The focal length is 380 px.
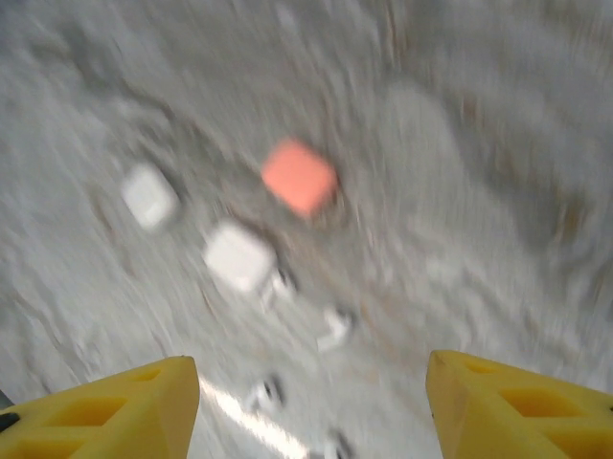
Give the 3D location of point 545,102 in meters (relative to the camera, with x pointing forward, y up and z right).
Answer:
(0.259, 0.089, 0.166)

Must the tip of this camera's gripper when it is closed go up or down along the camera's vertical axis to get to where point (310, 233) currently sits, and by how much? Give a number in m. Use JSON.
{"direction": "up", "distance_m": 0.032}

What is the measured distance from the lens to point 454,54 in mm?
290

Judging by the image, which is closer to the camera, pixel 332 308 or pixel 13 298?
pixel 332 308

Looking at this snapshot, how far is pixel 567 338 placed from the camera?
0.22 metres

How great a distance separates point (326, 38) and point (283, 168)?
0.14m

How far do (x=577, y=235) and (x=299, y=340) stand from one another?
19.9cm

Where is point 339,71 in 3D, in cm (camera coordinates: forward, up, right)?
(32.1, 13.7, 2.7)

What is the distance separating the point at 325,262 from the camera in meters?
0.29

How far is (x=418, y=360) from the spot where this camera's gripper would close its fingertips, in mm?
179

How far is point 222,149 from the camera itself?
34.3 cm

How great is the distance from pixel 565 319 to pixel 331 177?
0.583 ft

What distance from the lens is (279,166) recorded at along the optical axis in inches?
11.62

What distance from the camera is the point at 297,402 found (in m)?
0.27

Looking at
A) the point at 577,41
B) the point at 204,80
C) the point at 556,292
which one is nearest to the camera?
the point at 556,292

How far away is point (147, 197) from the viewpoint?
335 millimetres

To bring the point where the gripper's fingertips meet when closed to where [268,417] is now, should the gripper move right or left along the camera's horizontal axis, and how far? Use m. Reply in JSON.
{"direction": "left", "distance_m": 0.030}

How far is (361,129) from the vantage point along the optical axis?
0.989 ft

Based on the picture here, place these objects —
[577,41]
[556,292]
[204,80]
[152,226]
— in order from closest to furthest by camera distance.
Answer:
[556,292], [577,41], [152,226], [204,80]

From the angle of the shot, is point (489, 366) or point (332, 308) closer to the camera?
point (489, 366)

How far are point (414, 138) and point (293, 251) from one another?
5.02 inches

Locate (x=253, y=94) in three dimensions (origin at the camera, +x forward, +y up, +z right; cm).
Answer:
(34.6, 12.6, -5.1)

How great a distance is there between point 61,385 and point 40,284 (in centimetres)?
10.8

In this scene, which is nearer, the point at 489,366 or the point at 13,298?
the point at 489,366

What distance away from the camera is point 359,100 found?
308mm

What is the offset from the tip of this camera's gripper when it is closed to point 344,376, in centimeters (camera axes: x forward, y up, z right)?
(16.8, -6.7, 2.5)

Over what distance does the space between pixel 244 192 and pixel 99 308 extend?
0.18 m
